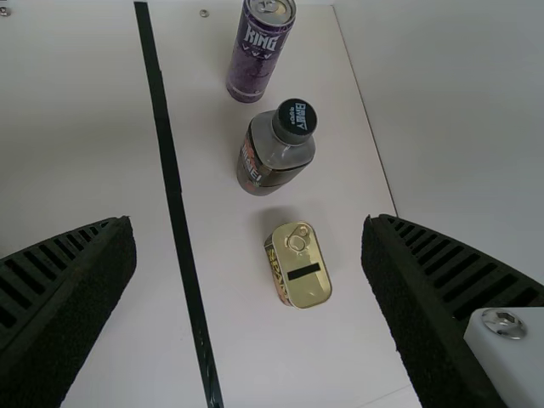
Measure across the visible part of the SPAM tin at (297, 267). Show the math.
True size ≈ 10.1 cm
Edges: (283, 224), (311, 307)
Size in pixels = √((311 - 283)² + (307 - 224)²) = 88 px
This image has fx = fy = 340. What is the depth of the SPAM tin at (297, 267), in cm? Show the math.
Depth = focal length · true size / size in pixels = 340 · 10.1 / 88 = 39.0 cm
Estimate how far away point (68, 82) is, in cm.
42.4
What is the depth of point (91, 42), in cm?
44.5
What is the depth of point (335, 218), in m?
0.473
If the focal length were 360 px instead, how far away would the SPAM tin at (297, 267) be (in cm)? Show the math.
Depth = focal length · true size / size in pixels = 360 · 10.1 / 88 = 41.3 cm
